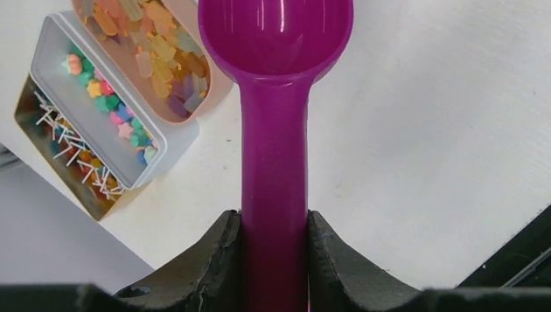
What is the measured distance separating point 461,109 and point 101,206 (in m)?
0.483

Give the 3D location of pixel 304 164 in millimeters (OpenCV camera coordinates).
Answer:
(10, 3, 129)

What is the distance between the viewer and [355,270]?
8.5cm

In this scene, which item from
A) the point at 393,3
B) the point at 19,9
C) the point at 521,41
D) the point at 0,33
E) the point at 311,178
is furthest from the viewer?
the point at 0,33

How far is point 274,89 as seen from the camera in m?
0.132

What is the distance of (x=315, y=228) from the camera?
0.385 ft

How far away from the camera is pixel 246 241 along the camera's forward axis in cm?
12.4

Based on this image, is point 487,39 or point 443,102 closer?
point 487,39

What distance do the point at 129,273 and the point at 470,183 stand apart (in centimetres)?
53.9

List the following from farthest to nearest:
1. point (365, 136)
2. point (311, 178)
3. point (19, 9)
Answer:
point (19, 9)
point (311, 178)
point (365, 136)

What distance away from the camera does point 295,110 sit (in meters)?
0.130

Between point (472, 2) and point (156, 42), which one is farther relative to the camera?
point (156, 42)

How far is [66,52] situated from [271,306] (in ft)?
1.534

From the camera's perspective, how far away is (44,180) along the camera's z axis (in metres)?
0.701

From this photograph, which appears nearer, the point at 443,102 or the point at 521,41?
the point at 521,41

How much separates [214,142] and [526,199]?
0.305 metres

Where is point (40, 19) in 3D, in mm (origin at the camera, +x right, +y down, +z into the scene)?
(-308, -178, 504)

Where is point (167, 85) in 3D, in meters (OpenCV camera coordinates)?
(-0.115, -0.075, 0.409)

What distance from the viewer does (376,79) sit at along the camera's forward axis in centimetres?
31.8

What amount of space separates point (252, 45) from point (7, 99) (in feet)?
2.107

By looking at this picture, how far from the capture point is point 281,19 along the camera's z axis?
0.143m

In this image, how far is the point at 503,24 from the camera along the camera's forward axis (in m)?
0.262

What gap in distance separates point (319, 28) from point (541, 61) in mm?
204
